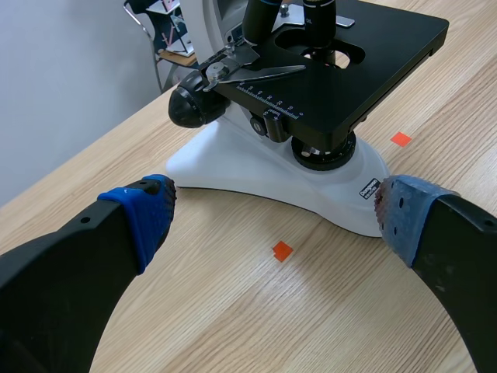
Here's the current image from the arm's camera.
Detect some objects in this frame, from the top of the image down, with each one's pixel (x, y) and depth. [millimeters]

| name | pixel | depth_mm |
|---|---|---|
| white and black microscope | [280, 92] | 211 |
| orange square sticker | [400, 138] | 394 |
| orange square sticker | [282, 250] | 344 |

